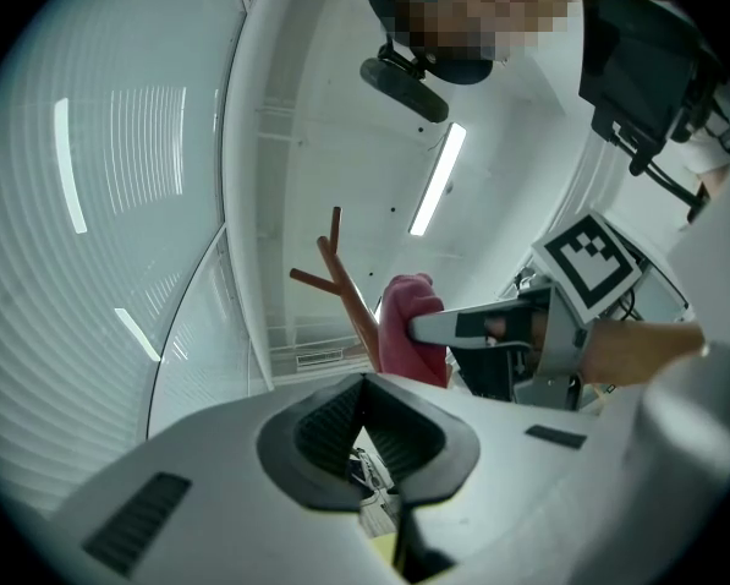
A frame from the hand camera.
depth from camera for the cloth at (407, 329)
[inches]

~7.5 inches

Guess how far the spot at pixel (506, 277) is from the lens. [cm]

~214.5 centimeters

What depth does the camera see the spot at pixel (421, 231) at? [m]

~1.904 meters

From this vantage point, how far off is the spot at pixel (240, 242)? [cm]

~109.1 centimeters

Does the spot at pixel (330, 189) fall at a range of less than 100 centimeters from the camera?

no

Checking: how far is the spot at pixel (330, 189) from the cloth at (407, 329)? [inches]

~74.4 inches

